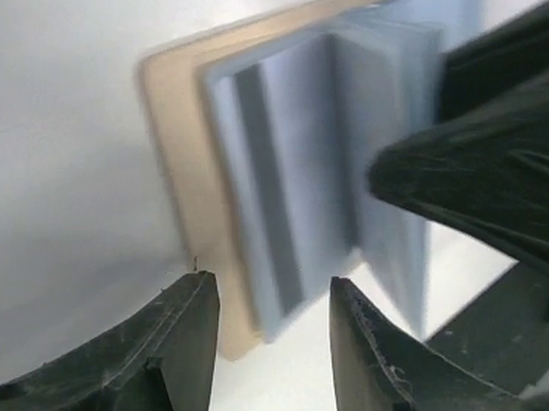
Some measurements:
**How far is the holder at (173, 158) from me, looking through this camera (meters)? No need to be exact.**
approximately 0.16 m

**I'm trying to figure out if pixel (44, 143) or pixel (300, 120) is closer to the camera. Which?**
pixel (44, 143)

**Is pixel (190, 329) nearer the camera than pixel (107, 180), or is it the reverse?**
pixel (190, 329)

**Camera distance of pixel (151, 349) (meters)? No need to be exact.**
approximately 0.09 m

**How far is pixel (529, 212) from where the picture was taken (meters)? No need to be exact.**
approximately 0.13 m

